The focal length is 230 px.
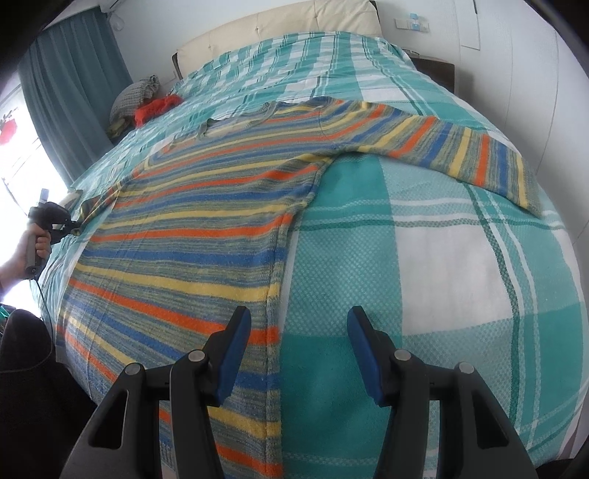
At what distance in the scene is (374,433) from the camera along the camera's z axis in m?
0.092

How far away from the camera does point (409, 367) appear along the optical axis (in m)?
0.067

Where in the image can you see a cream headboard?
(279, 26)

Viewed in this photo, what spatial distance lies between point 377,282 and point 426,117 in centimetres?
25.6

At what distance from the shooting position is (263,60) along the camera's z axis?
980mm

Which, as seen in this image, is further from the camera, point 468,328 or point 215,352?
point 468,328

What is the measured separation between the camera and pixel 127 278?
18.9cm

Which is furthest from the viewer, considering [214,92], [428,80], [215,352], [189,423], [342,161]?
[214,92]

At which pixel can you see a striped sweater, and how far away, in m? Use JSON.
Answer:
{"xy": [191, 235], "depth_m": 0.200}

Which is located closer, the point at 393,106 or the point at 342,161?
the point at 342,161

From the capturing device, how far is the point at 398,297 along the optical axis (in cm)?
13.8

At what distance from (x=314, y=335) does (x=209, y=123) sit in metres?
0.489

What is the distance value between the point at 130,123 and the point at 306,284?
2.596 meters

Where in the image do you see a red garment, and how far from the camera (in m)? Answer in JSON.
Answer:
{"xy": [157, 107], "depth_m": 1.037}

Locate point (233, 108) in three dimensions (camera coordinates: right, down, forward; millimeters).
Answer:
(-145, -328, 428)

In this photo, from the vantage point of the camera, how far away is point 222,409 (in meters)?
0.111

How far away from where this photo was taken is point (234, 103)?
44.9 centimetres

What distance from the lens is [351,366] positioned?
0.121m

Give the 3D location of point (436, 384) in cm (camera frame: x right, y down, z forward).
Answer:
(5.2, 4.9, 6.1)

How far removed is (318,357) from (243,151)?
276mm

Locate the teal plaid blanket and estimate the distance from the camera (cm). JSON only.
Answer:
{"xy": [423, 258], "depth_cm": 14.7}
